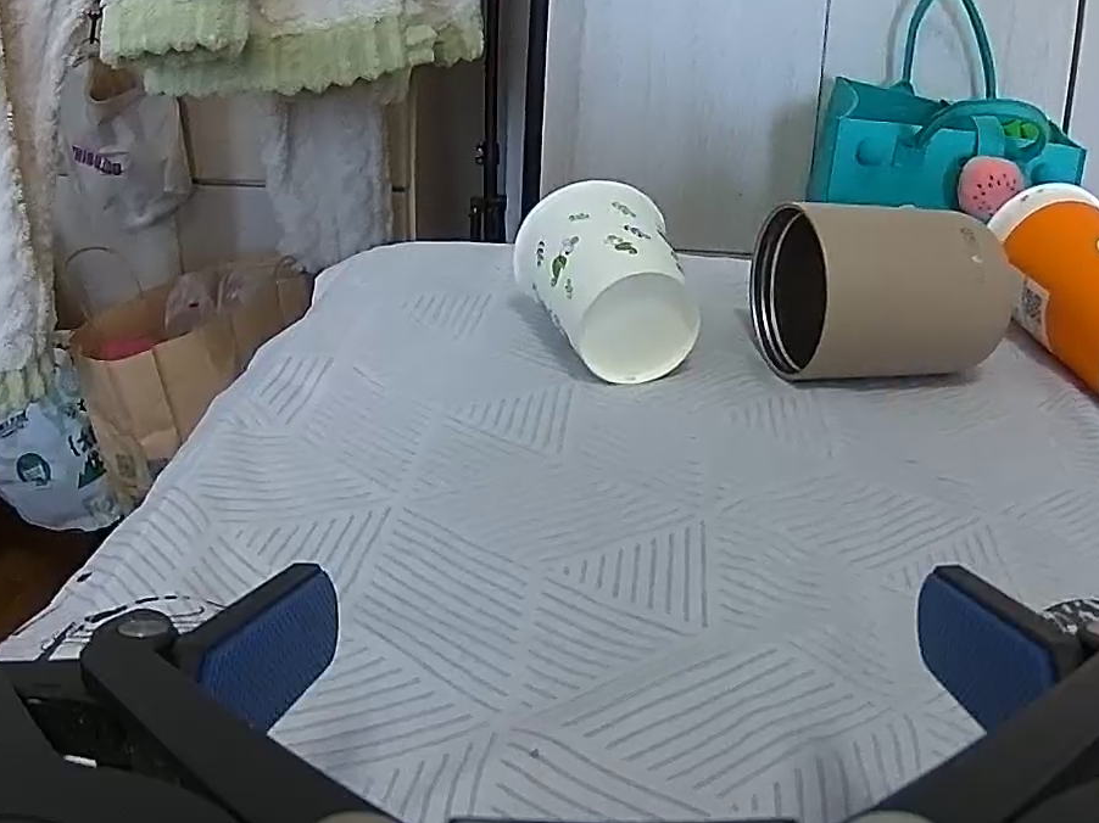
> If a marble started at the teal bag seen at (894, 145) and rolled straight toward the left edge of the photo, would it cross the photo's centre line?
yes
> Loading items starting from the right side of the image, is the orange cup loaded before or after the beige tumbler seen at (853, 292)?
before
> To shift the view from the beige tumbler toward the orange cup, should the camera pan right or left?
right
